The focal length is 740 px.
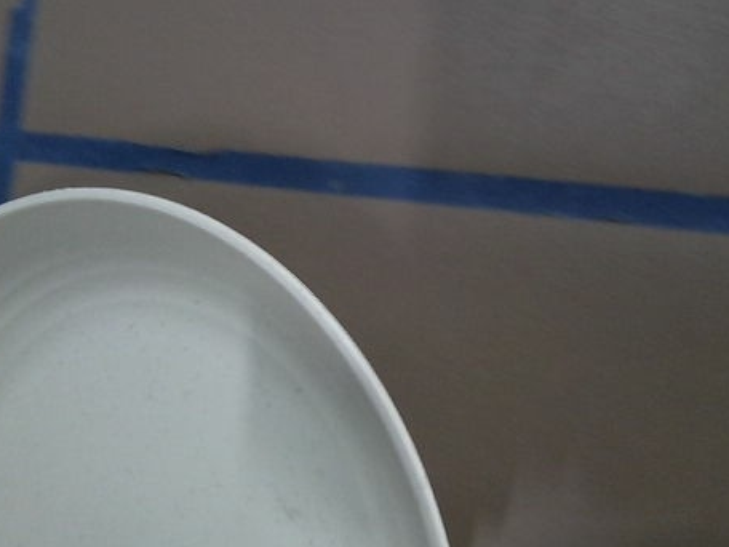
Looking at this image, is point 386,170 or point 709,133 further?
point 386,170

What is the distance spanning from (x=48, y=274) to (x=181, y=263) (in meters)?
0.039

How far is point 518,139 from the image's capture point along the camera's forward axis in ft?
0.674

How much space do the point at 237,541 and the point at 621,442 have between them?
0.102 metres

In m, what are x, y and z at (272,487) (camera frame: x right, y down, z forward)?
(-0.022, 0.052, 0.183)

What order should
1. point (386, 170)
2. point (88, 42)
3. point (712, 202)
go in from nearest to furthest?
1. point (712, 202)
2. point (386, 170)
3. point (88, 42)

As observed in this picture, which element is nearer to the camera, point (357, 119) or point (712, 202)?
point (712, 202)

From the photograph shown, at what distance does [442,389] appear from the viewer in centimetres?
20.7

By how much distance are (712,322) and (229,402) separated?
0.414 ft

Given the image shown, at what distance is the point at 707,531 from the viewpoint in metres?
0.189

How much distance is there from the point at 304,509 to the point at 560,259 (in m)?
0.093

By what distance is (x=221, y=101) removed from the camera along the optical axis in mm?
229

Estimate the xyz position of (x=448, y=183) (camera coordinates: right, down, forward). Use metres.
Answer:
(0.024, -0.026, 0.210)

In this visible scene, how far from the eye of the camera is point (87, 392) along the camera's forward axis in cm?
20.5

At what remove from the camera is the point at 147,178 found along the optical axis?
0.770 ft

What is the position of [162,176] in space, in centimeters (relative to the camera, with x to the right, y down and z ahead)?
(-6.3, -3.0, 23.4)

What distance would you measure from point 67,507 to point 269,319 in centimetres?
8.2

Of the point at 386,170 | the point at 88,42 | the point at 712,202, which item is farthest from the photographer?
the point at 88,42

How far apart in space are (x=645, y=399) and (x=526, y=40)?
0.340 feet

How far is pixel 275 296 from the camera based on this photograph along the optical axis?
0.182 m

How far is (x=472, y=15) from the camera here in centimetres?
21.0

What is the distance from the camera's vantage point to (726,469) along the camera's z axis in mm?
188

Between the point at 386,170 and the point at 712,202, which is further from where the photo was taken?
the point at 386,170
